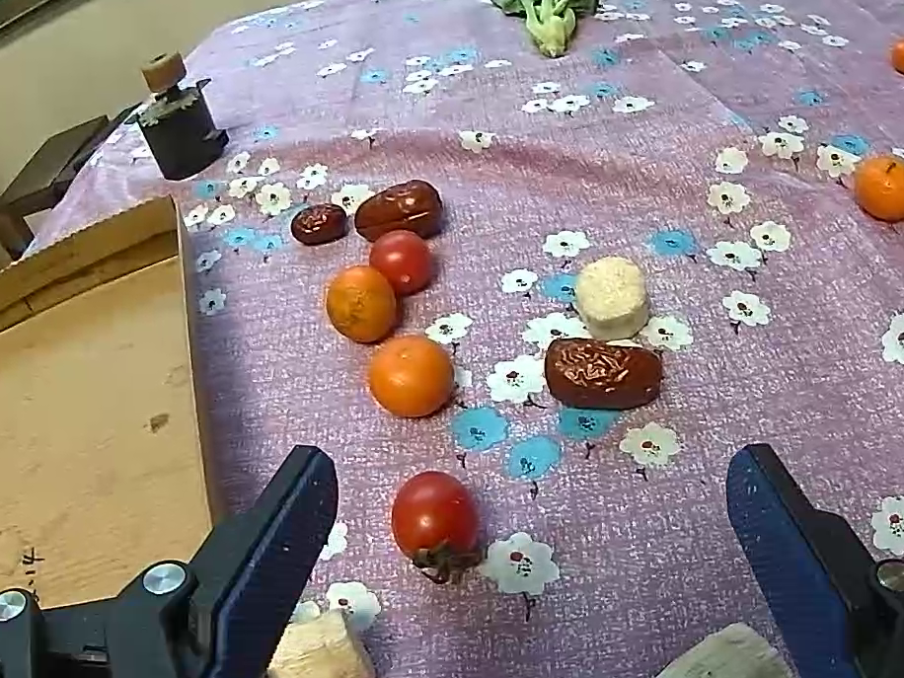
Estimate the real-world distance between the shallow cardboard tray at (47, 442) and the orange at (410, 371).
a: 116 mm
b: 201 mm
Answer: b
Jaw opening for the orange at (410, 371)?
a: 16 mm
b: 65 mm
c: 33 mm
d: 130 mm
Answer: c
